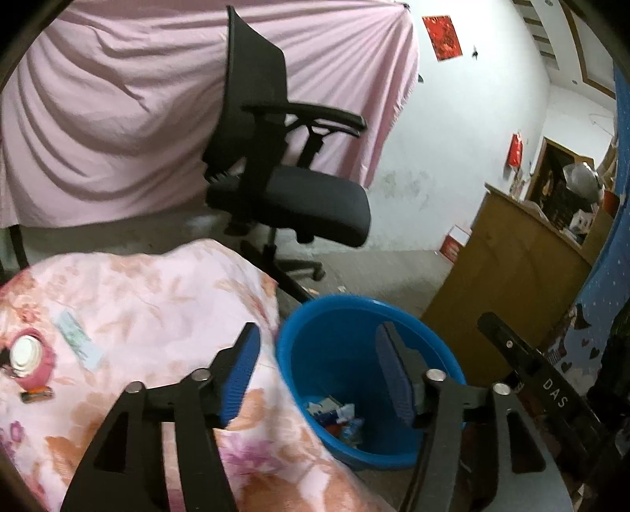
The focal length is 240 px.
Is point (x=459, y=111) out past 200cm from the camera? No
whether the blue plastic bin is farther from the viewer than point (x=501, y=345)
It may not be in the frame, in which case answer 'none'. Yes
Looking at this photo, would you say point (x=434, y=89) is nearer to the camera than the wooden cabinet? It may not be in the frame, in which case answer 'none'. No
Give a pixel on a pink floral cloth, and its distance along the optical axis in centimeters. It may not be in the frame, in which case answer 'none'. (x=157, y=299), 18.5cm
